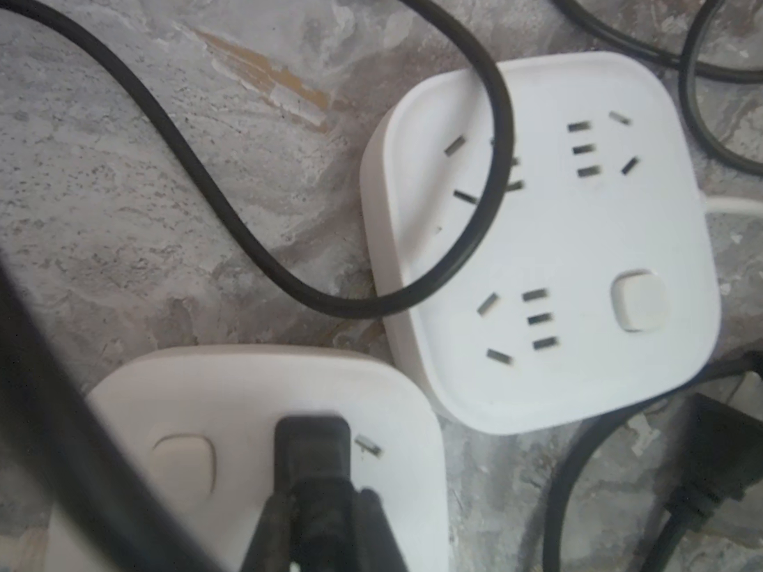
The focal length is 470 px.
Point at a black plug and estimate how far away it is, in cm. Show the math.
Pixel: (740, 449)
Edges: (708, 518), (754, 418)
Size in the image = √((754 - 708)² + (518 - 418)²) = 110 px
Real size ≈ 3.4 cm
Distance from the camera = focal length × real size / size in the image = 470 × 3.4 / 110 = 14.5 cm
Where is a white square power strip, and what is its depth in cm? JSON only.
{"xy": [573, 320], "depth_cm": 12.9}
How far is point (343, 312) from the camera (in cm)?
14.0
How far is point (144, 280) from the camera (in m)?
0.141
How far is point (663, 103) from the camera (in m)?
0.140
